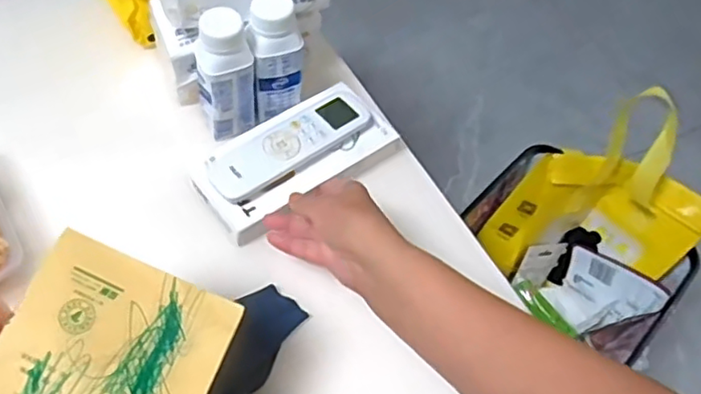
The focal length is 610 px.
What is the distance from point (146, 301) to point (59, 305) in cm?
5.3

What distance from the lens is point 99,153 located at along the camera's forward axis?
23.99 inches

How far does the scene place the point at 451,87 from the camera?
130.4cm

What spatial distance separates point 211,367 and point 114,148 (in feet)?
1.113

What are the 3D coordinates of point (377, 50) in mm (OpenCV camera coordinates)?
(52, -305, 1289)

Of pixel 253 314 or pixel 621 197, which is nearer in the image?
pixel 253 314

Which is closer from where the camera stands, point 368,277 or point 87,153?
point 368,277

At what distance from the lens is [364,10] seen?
1.326 meters

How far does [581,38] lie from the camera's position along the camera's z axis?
56.55 inches

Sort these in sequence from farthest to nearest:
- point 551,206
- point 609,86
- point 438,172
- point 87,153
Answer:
1. point 609,86
2. point 438,172
3. point 551,206
4. point 87,153

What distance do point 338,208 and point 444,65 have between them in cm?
92.8

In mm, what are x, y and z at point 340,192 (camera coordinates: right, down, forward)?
(-9, -4, 472)

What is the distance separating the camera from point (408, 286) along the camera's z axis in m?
0.407

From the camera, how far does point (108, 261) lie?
370 millimetres

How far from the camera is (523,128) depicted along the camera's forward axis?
1274 mm

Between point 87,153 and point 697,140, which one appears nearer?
point 87,153

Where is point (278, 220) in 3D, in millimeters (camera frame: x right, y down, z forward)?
(-64, 20, 522)

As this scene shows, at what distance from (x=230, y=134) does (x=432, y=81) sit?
759 millimetres

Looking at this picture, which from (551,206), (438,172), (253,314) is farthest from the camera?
(438,172)

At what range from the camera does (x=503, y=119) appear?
1286 millimetres

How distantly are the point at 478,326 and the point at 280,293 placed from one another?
198mm

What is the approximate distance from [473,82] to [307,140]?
2.719ft

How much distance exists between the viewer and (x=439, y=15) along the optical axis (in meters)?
1.352
